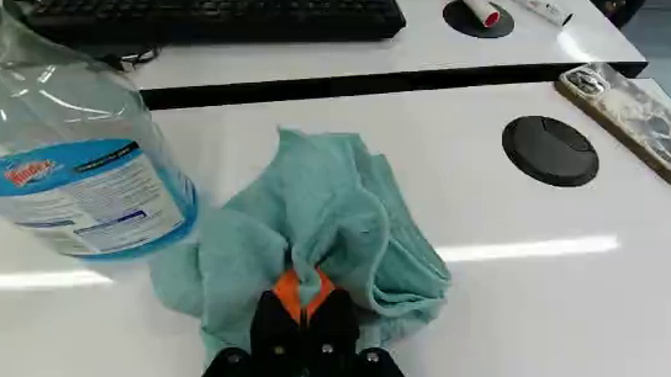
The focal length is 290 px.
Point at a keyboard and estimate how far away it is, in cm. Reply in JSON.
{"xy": [209, 10], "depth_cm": 33.3}
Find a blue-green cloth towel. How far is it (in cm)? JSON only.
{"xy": [327, 207], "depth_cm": 15.0}
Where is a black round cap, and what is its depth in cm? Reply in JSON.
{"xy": [543, 147], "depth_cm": 28.5}
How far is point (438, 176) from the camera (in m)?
0.272
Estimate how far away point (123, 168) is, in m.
0.163
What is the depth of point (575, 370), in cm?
19.8
